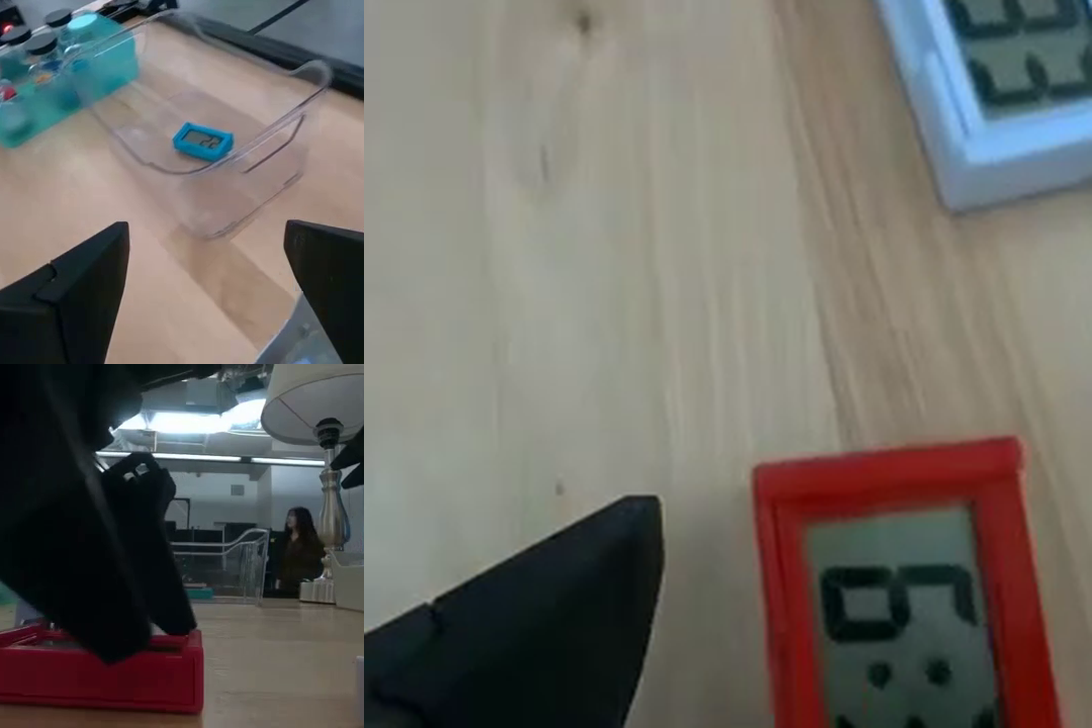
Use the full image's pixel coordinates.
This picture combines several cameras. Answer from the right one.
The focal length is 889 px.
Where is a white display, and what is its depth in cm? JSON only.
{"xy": [1022, 20], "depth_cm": 13.3}
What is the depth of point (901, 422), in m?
0.13
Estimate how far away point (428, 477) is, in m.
0.12
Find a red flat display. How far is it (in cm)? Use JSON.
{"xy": [907, 663], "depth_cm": 11.0}
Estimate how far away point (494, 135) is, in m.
0.14
